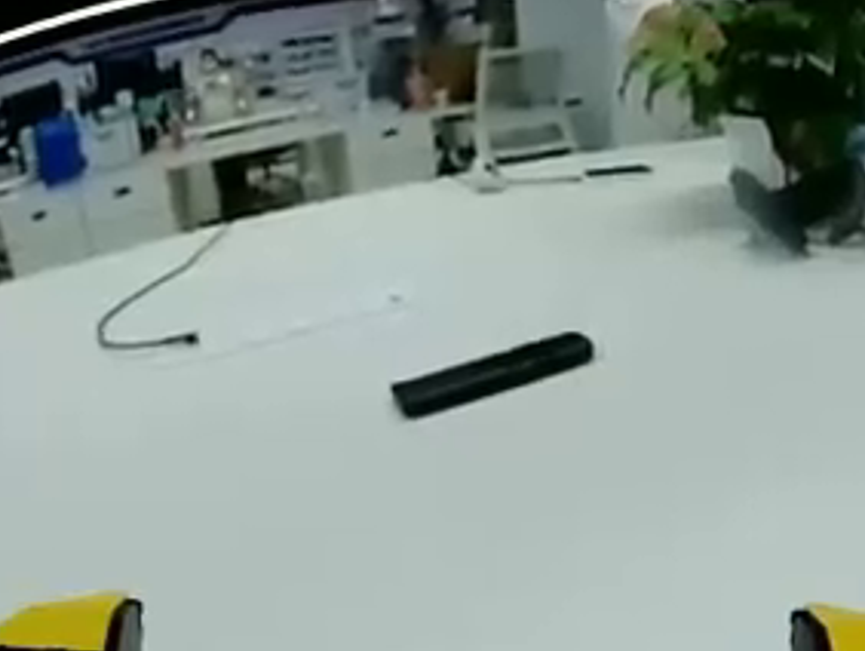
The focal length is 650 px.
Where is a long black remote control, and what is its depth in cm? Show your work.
Position in the image: (480, 379)
Edges: (395, 403), (590, 346)
Apparent size = √((590 - 395)² + (403 - 346)²) = 203 px
Actual size ≈ 14.9 cm
Distance = focal length × actual size / apparent size = 650 × 14.9 / 203 = 47.7 cm
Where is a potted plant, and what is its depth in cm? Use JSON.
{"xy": [792, 72], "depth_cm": 67.2}
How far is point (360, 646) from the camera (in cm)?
24.8
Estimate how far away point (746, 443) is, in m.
0.350
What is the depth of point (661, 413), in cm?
39.8
